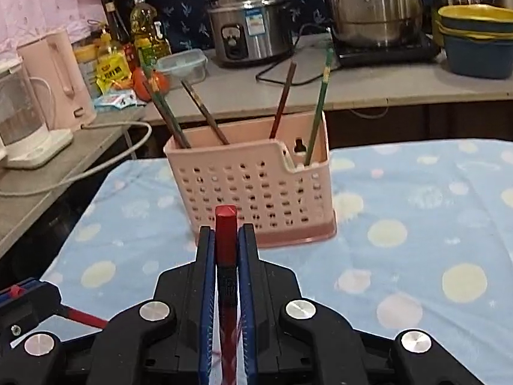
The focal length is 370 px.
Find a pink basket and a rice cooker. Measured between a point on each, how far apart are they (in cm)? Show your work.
Pink basket: pixel (283, 197), depth ≈ 42.4 cm
Rice cooker: pixel (250, 15), depth ≈ 100.5 cm
Difference across the image ≈ 42.9 cm
Depth difference = 100.5 - 42.4 = 58.1 cm
Total distance = sqrt(difference across the image^2 + depth difference^2) = sqrt(42.9^2 + 58.1^2) = 72.2 cm
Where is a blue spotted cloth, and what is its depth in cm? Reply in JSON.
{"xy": [450, 242], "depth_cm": 37.2}
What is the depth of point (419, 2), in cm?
82.4
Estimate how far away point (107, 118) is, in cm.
87.4
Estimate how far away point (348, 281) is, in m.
0.372
